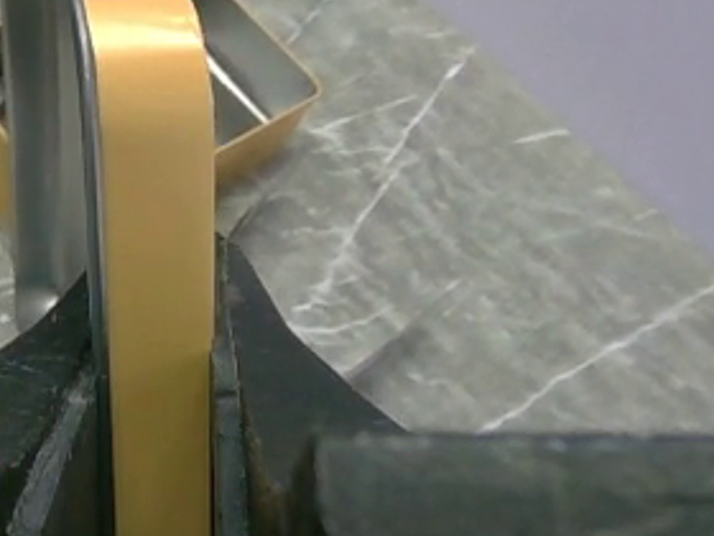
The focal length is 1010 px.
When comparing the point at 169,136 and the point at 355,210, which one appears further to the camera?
the point at 355,210

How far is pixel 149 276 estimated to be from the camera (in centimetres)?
10.0

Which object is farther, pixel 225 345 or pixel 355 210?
pixel 355 210

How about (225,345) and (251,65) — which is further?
(251,65)

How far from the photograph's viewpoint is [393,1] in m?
0.739

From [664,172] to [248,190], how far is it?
334 millimetres

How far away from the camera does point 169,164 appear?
3.90 inches

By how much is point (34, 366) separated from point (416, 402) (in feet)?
1.470

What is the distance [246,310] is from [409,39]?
24.93 inches

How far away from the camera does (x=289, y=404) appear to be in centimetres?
8.8

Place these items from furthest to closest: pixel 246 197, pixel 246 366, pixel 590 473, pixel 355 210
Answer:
pixel 355 210
pixel 246 197
pixel 246 366
pixel 590 473

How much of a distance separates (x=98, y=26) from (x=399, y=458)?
2.90 inches

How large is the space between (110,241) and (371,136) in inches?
21.47

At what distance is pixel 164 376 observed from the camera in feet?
0.338

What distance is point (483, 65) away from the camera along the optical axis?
0.749m

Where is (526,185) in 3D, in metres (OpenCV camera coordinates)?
(0.111, -0.057, 0.690)

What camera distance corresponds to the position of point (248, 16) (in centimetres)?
56.7

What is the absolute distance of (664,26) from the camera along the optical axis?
0.692m

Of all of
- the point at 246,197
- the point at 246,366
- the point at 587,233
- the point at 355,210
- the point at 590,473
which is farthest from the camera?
the point at 587,233

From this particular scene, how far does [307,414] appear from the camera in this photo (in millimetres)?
86

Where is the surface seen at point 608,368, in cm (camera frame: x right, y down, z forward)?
(14.4, 5.7, 62.7)

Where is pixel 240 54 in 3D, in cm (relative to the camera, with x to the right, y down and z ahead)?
(-6.7, -12.3, 56.8)
